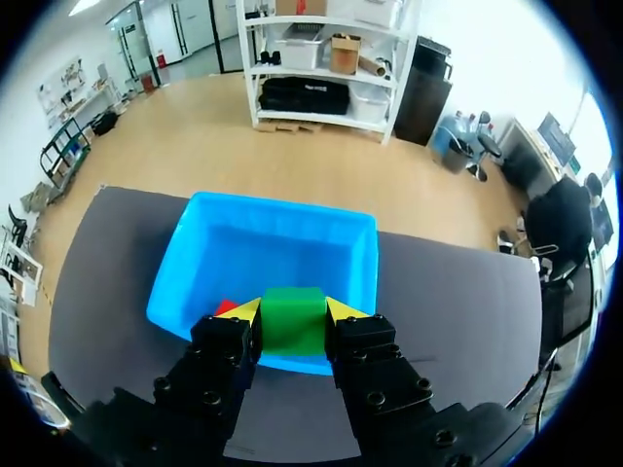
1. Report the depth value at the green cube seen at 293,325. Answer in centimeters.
9.7 cm
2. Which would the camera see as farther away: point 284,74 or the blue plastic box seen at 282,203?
Point 284,74
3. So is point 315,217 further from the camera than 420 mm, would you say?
No
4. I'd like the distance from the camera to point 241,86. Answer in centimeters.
208.8 cm
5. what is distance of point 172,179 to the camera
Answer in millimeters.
1295 mm
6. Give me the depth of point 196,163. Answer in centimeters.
136.6 cm
